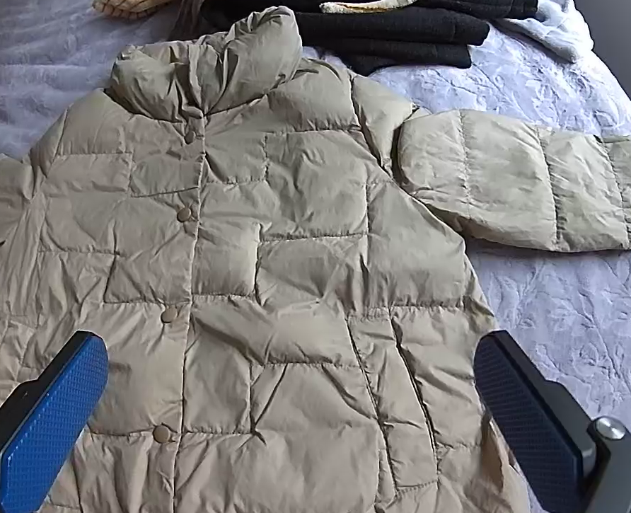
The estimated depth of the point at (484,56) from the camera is 0.50 metres.
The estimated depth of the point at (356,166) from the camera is 0.41 metres.
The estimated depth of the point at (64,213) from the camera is 0.41 metres.
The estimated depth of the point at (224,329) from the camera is 0.34 metres.
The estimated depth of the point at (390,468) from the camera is 0.29 metres.
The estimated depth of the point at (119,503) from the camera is 0.27 metres.
